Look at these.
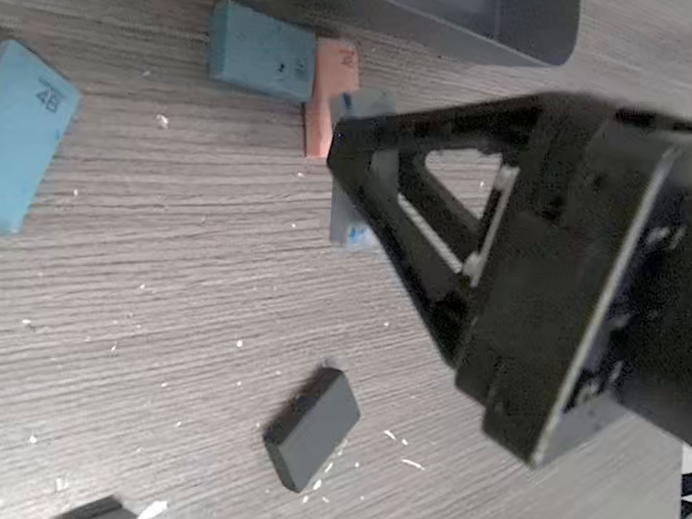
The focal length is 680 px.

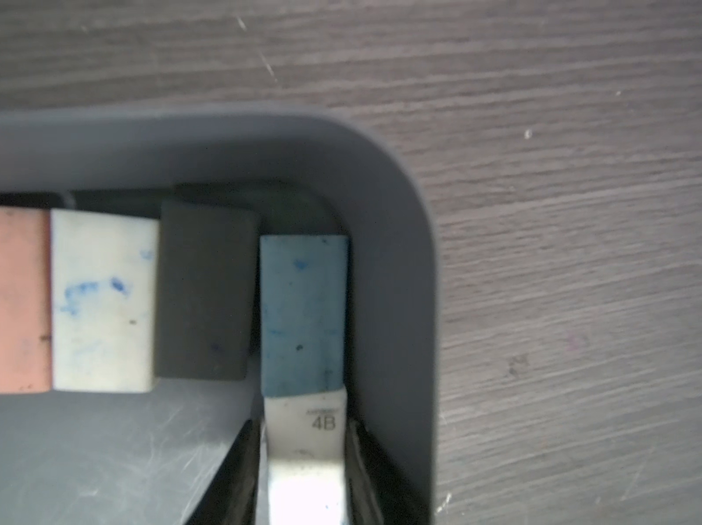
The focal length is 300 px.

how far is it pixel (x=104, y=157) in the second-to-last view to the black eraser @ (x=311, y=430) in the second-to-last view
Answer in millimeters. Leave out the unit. 133
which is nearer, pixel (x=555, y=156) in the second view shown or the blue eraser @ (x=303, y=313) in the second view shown blue eraser @ (x=303, y=313) in the second view shown
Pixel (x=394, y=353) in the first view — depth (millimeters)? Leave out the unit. 335
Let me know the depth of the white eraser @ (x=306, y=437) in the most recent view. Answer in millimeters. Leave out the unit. 87
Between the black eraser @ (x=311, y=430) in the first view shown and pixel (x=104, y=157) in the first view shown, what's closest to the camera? pixel (x=104, y=157) in the first view shown
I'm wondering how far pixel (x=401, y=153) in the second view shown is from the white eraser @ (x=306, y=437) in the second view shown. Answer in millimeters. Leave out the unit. 86
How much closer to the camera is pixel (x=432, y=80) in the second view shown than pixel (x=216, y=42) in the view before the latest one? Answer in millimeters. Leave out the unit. 140
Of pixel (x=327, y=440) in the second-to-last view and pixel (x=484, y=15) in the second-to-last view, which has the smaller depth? pixel (x=327, y=440) in the second-to-last view
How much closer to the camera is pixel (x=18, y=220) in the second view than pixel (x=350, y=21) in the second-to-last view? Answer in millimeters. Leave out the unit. 218
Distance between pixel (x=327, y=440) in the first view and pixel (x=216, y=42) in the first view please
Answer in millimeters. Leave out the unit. 155
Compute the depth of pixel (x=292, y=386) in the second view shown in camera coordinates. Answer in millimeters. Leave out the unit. 86
